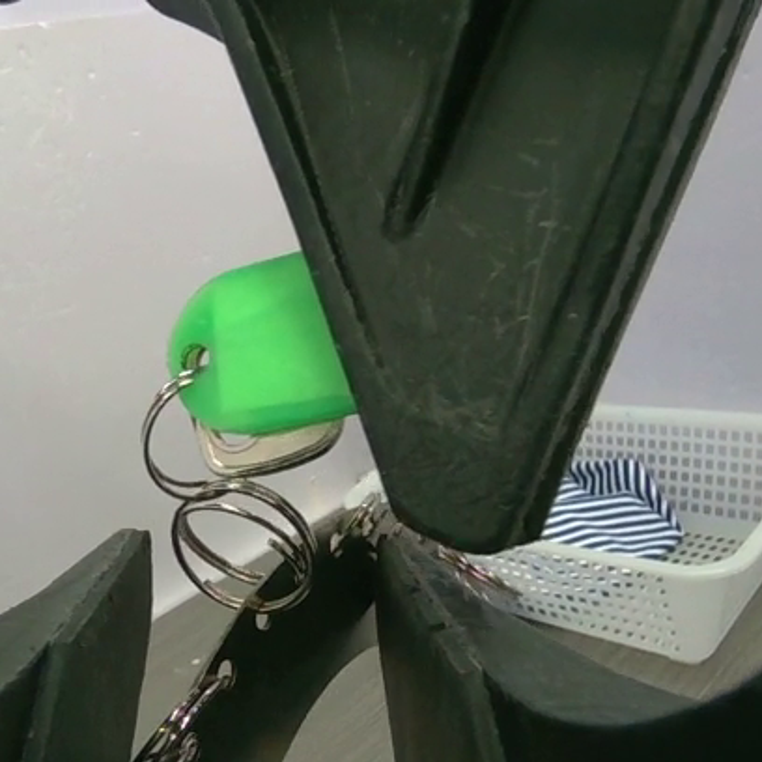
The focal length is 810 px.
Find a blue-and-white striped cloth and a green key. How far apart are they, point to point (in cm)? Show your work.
Blue-and-white striped cloth: at (615, 514), depth ≈ 72.4 cm
Green key: at (268, 387), depth ≈ 9.8 cm
Gap in the image plane ≈ 31.3 cm
Depth gap = 72.4 − 9.8 = 62.6 cm
Total distance = √(gap in the image plane² + depth gap²) = √(31.3² + 62.6²) = 70.0 cm
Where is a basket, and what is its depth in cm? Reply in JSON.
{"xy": [740, 465], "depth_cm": 70.2}
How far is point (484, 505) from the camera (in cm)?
8.2
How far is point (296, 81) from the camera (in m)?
0.091
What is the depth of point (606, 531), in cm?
70.3
